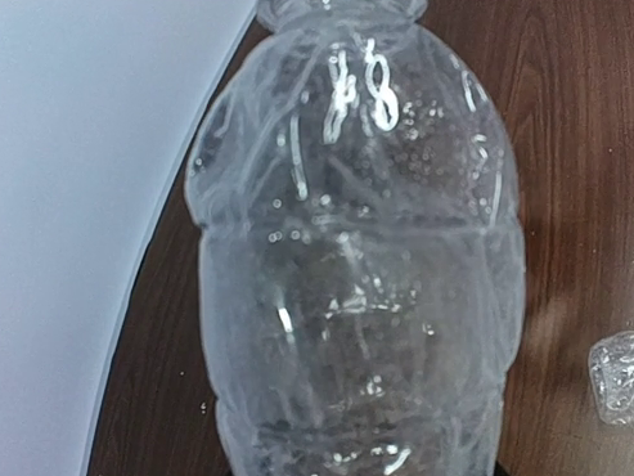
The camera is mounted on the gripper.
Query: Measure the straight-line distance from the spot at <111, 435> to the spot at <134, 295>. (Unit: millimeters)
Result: My estimate is 180 mm.
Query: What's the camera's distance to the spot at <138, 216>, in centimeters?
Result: 54.2 cm.
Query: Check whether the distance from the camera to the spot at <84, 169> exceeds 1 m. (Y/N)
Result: N
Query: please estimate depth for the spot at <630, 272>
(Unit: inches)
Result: The camera is 10.6 in from the spot at <630, 272>.
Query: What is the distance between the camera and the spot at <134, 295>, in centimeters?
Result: 51.6 cm from the camera.
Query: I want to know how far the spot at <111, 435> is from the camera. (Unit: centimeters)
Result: 46.0 cm or so.
